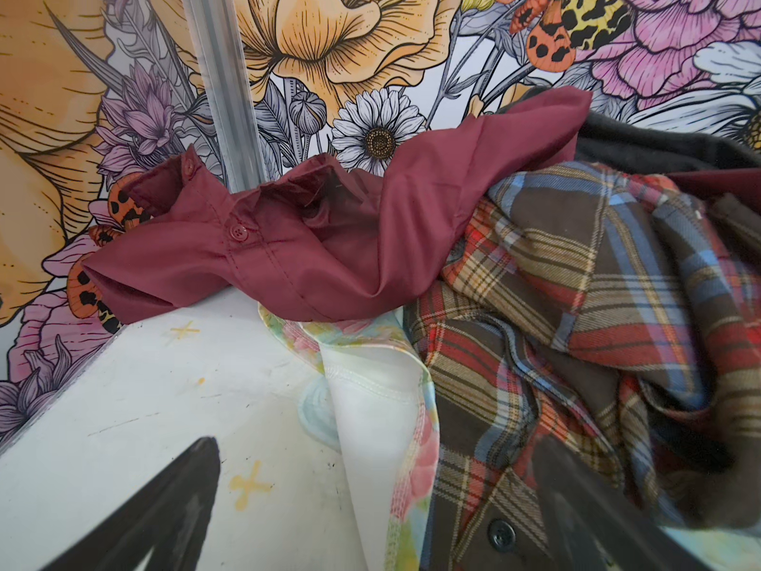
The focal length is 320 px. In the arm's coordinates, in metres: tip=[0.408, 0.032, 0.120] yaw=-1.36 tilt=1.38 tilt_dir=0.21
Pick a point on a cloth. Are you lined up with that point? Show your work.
Cloth: at (627, 322)
Spot straight below the gripper: (370, 547)
Error right in the image ≈ 0.114 m
Error up in the image ≈ 0.058 m
Image right, in the arm's axes = (cos(yaw), sin(yaw)) = (cos(-1.36), sin(-1.36)) = (0.209, -0.978)
Image up, in the arm's axes = (-sin(yaw), cos(yaw)) = (0.978, 0.209)
Move = error right · image right + error up · image up = 0.114 · (0.209, -0.978) + 0.058 · (0.978, 0.209) = (0.081, -0.099) m
Goal = tip + move = (0.408, 0.032) + (0.081, -0.099) = (0.489, -0.067) m
Distance to move = √(0.081² + (-0.099)²) = 0.128 m
Lined up (within 0.02 m)? 0.128 ≥ 0.02, so no
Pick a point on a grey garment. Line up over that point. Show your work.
Grey garment: at (636, 150)
Spot straight below the gripper: (370, 547)
Error right in the image ≈ 0.183 m
Error up in the image ≈ 0.184 m
Image right, in the arm's axes = (cos(yaw), sin(yaw)) = (cos(-1.36), sin(-1.36)) = (0.209, -0.978)
Image up, in the arm's axes = (-sin(yaw), cos(yaw)) = (0.978, 0.209)
Move = error right · image right + error up · image up = 0.183 · (0.209, -0.978) + 0.184 · (0.978, 0.209) = (0.218, -0.141) m
Goal = tip + move = (0.408, 0.032) + (0.218, -0.141) = (0.626, -0.109) m
Distance to move = √(0.218² + (-0.141)²) = 0.260 m
Already lined up (within 0.02 m)? 0.260 ≥ 0.02, so no
